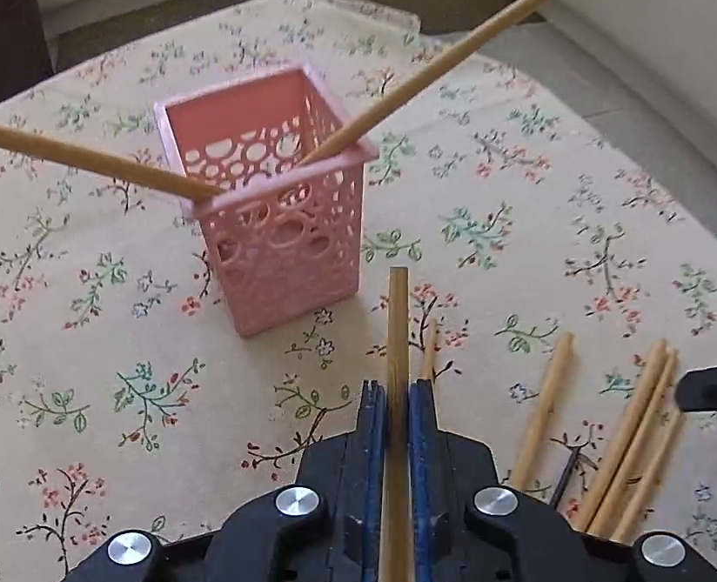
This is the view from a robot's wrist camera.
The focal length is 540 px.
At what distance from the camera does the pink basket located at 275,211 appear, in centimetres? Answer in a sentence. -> The distance between the lens and the pink basket located at 275,211 is 20.5 cm.
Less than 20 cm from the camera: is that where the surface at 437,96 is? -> No.
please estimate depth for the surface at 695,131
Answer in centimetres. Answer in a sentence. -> The depth of the surface at 695,131 is 74.9 cm.
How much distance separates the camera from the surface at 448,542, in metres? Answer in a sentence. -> From where the picture was taken, the surface at 448,542 is about 0.070 m away.
